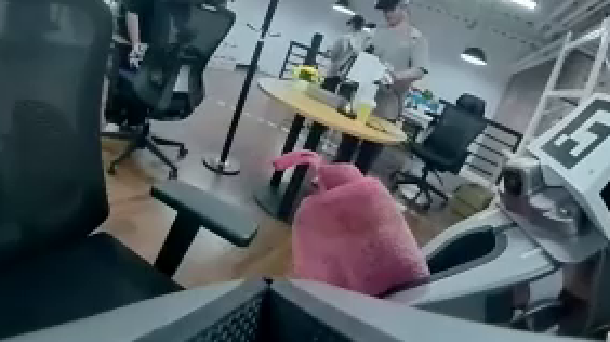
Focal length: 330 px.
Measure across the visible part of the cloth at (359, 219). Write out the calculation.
Physical span ≈ 6.6 cm
Edges: (292, 231), (401, 213)
Span in the image = √((401 - 292)² + (231 - 213)²) = 110 px
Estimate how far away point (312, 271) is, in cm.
18.5
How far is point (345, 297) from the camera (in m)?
0.093
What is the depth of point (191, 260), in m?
1.332
